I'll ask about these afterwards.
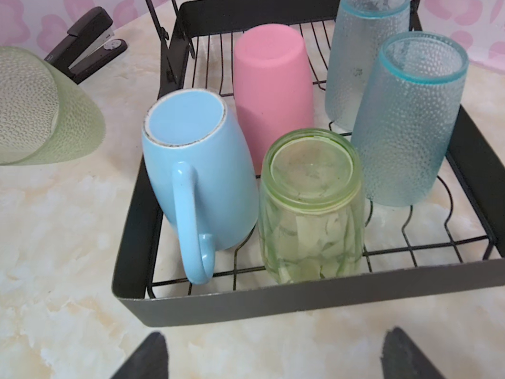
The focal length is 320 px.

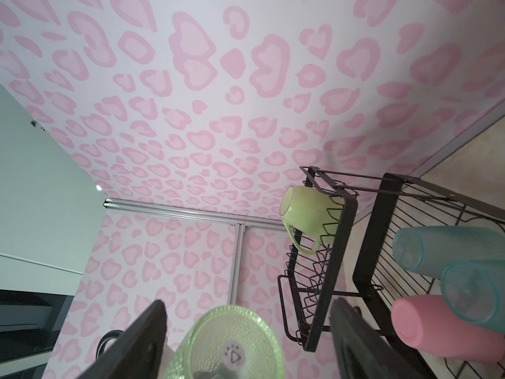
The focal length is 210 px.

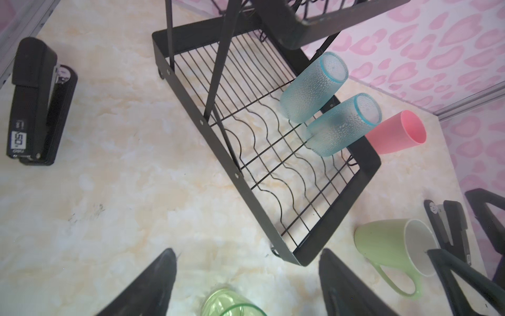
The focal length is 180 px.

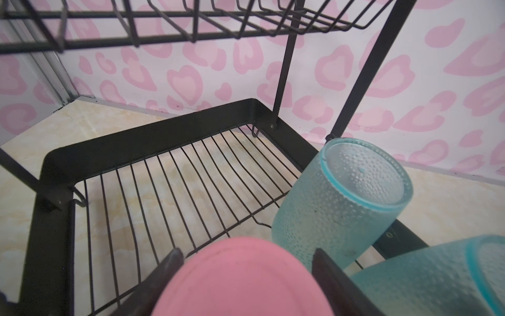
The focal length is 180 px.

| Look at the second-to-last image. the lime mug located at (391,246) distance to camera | 30.0 centimetres. |
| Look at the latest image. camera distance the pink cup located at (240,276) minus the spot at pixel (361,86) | -9.6 centimetres. |
